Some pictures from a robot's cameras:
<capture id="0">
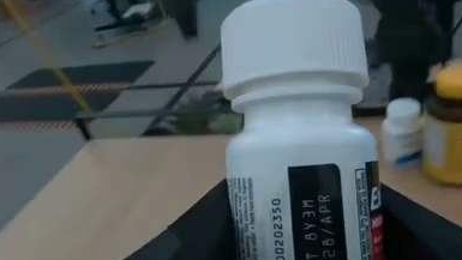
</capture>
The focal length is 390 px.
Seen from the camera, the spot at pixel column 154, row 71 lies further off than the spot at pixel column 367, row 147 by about 127 inches.
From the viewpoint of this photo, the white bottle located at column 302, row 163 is 3 inches away.
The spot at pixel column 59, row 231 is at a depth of 14 inches.
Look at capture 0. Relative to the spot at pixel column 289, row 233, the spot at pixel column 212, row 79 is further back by 112 inches.
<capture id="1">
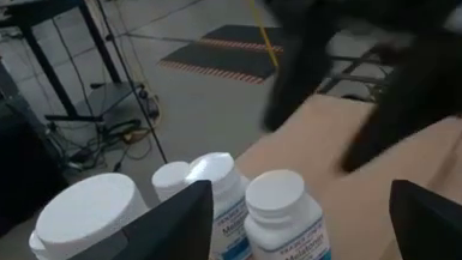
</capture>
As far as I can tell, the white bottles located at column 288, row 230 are 10 inches from the camera.
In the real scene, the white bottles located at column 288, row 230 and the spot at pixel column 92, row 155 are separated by 104 inches, point to point.
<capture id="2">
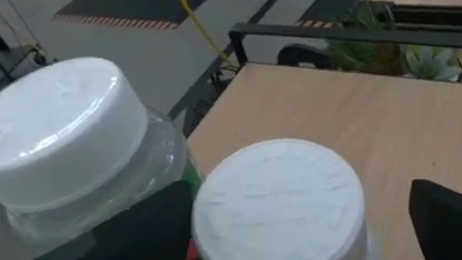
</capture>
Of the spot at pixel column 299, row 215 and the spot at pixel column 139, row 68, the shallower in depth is the spot at pixel column 299, row 215.
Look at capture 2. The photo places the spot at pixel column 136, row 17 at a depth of 118 inches.
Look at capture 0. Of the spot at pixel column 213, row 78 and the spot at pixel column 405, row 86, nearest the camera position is the spot at pixel column 405, row 86.
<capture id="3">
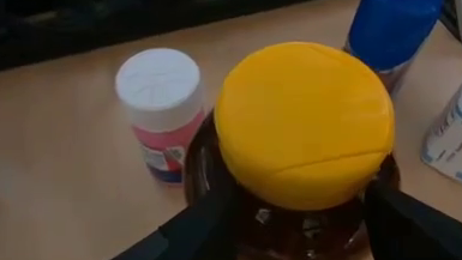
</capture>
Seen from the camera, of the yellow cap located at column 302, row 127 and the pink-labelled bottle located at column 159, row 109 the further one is the pink-labelled bottle.
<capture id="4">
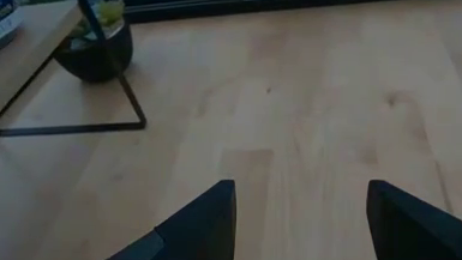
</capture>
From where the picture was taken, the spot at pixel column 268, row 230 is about 12 inches away.
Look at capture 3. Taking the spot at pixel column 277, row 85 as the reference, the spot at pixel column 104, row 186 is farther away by 5 inches.
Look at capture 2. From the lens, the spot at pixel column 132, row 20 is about 118 inches away.
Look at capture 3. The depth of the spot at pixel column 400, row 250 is 3 inches.
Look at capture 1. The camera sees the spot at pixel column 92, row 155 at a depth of 107 inches.
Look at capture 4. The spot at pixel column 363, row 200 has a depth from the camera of 12 inches.
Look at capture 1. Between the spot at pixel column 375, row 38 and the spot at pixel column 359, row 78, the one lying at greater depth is the spot at pixel column 359, row 78.
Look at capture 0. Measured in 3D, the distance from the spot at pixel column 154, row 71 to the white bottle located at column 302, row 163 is 131 inches.
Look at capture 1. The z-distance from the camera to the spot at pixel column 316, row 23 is 9 inches.
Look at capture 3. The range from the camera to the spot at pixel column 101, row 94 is 10 inches.
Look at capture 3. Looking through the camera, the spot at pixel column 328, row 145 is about 3 inches away.
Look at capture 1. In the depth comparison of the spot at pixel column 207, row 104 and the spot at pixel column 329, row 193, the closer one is the spot at pixel column 329, row 193.
